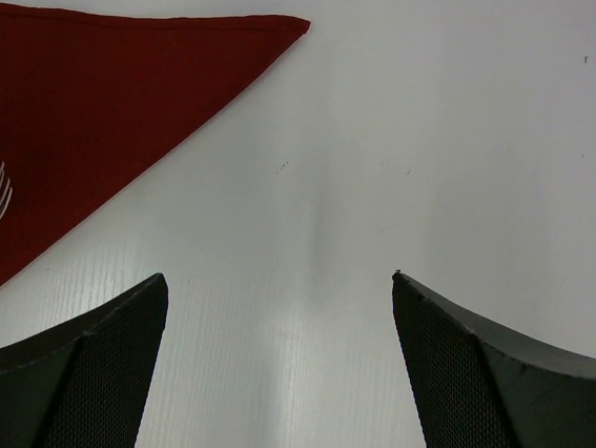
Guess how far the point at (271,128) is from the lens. It's about 34.0 centimeters away.
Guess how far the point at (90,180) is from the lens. It's about 31.8 centimeters away.
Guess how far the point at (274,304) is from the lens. It's about 33.0 centimeters away.
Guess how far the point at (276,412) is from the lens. It's about 32.4 centimeters away.
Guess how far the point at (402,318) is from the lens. It's about 13.5 centimeters away.
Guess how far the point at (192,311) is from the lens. It's about 32.2 centimeters away.
